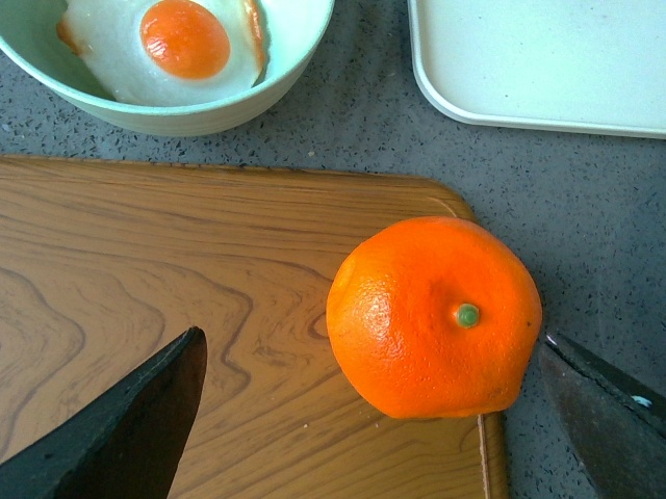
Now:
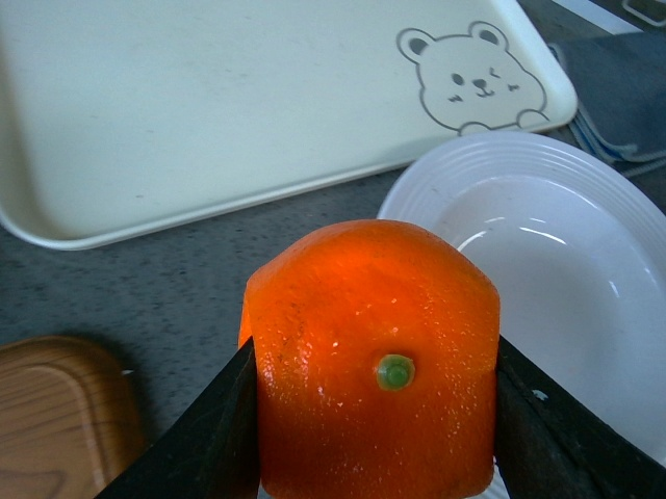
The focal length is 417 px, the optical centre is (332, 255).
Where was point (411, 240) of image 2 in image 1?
moved
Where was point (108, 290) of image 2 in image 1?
[471, 163]
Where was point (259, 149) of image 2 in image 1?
[606, 87]
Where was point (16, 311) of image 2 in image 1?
[406, 154]
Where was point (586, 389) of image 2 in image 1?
out of view
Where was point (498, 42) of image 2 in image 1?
out of view
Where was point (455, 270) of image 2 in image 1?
moved
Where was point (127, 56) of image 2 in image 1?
out of view
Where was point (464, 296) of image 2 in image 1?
moved
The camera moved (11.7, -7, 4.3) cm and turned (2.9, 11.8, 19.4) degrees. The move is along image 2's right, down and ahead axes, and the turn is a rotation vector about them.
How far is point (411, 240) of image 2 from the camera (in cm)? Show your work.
In image 1: it moved, so can't triangulate
Depth by eye ≈ 9.1 cm
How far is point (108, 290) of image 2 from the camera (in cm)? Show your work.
In image 1: (471, 163)
Lens distortion: small
Without the rotation = (471, 163) rotated by (-2.9, -11.8, -19.4) degrees = (349, 163)
Shift in x = 349 − 108 = 241 px
Pixels from centre = 349 − 332 = 17 px
Depth = (focal length × move right − pixels from centre × move ahead) / shift = (417 × 11.7 − 17 × 4.3) / 241 = (4878.9 − 73.1) / 241 = 4805.8 / 241 = 19.9 cm
